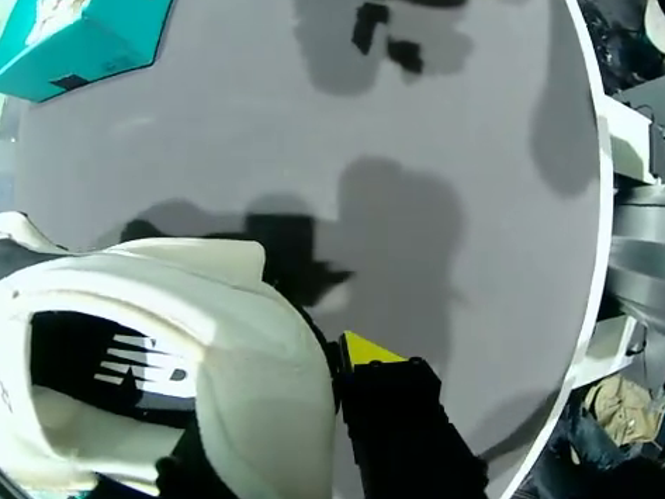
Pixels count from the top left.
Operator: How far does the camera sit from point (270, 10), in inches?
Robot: 10.2 in.
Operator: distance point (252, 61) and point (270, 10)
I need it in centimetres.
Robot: 7.4 cm.
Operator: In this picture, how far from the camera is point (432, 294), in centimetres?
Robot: 30.8 cm.
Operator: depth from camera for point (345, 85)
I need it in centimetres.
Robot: 27.5 cm.
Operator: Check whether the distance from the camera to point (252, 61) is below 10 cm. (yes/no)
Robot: No.
